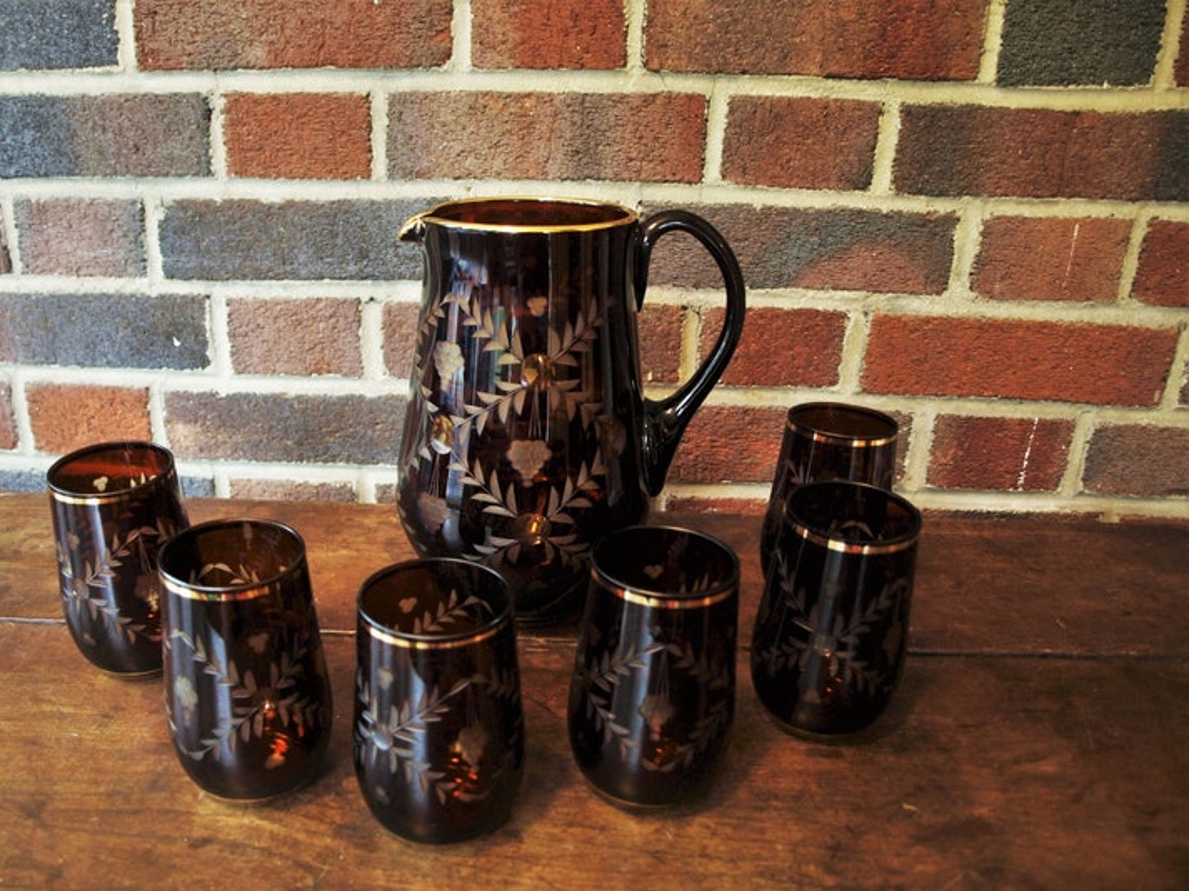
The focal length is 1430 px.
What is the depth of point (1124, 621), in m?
0.81
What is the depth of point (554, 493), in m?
0.72
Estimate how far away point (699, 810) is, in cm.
66.2
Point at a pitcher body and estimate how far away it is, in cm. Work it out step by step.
Pixel: (539, 389)
Opposite edges: (519, 613), (562, 202)
Span in pixels = √((562 - 519)² + (613 - 202)²) = 413 px
True span ≈ 20.8 cm
Depth = focal length · true span / span in pixels = 1430 · 20.8 / 413 = 72.0 cm
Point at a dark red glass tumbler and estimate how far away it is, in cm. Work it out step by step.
Pixel: (439, 701)
Opposite edges: (436, 558), (442, 841)
Span in pixels = √((442 - 436)² + (841 - 558)²) = 283 px
True span ≈ 12.3 cm
Depth = focal length · true span / span in pixels = 1430 · 12.3 / 283 = 62.2 cm
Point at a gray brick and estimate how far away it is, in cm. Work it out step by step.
Pixel: (817, 249)
Opposite edges: (657, 249), (951, 252)
Span in pixels = √((951 - 657)² + (252 - 249)²) = 294 px
True span ≈ 19.0 cm
Depth = focal length · true span / span in pixels = 1430 · 19.0 / 294 = 92.4 cm
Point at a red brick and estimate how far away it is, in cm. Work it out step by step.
Pixel: (546, 137)
Opposite edges: (389, 134), (702, 137)
Span in pixels = √((702 - 389)² + (137 - 134)²) = 313 px
True span ≈ 19.9 cm
Depth = focal length · true span / span in pixels = 1430 · 19.9 / 313 = 90.9 cm
